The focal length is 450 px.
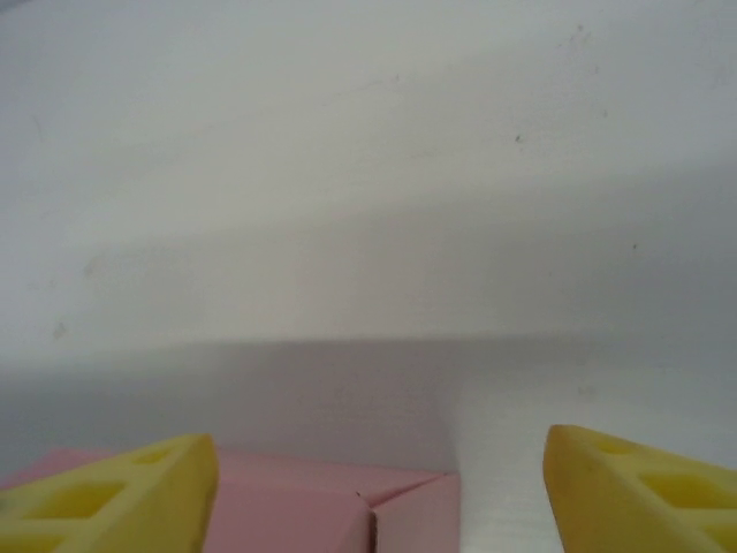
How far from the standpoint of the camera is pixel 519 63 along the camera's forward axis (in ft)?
0.841

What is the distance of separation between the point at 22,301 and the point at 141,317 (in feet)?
0.490

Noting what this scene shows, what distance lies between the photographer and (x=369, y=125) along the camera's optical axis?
0.287 meters

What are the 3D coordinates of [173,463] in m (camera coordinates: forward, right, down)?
(0.077, -0.034, 0.032)

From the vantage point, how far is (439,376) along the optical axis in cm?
22.6

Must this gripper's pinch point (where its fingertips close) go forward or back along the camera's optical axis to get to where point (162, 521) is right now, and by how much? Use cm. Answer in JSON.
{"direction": "back", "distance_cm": 2.1}

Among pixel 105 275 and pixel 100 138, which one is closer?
pixel 105 275

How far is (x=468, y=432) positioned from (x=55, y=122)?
1.588 feet

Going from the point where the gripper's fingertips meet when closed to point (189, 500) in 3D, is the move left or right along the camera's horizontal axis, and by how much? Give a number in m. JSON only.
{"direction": "left", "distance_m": 0.035}

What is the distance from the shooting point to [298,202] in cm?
29.2

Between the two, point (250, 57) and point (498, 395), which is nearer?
point (498, 395)

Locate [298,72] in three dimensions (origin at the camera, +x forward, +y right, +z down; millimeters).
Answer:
(326, -53, -149)

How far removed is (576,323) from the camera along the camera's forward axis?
0.207 m

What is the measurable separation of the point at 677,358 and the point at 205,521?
19.0 centimetres

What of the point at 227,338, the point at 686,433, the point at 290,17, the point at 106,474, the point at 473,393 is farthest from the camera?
the point at 290,17

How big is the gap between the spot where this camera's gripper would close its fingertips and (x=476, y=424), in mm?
133

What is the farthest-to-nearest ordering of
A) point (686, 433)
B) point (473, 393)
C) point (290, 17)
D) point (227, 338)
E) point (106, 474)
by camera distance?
point (290, 17), point (227, 338), point (473, 393), point (686, 433), point (106, 474)

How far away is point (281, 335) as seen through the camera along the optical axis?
0.269 meters

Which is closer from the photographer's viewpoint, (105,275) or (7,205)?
(105,275)

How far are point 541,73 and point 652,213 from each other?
0.101 metres

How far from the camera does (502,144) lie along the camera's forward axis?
0.247 m

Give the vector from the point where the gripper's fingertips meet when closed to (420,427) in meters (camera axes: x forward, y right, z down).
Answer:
(0.128, 0.024, 0.039)

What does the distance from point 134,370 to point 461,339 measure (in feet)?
0.746

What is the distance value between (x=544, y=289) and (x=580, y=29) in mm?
150

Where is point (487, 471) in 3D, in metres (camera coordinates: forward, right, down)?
(0.205, 0.053, 0.089)

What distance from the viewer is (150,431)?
0.948ft

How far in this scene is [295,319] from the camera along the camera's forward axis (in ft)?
0.880
